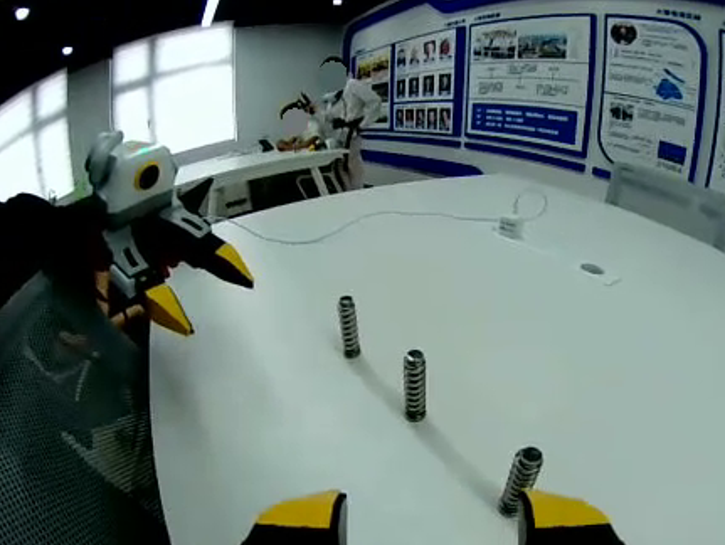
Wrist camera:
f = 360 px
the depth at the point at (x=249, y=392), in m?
about 0.291 m
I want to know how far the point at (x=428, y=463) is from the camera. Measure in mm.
about 211 mm
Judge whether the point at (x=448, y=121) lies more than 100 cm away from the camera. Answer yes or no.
yes
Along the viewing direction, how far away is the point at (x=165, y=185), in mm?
about 281 mm
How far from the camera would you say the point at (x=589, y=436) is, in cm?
about 20.5 cm
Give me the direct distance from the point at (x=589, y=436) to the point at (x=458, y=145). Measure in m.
about 3.116 m
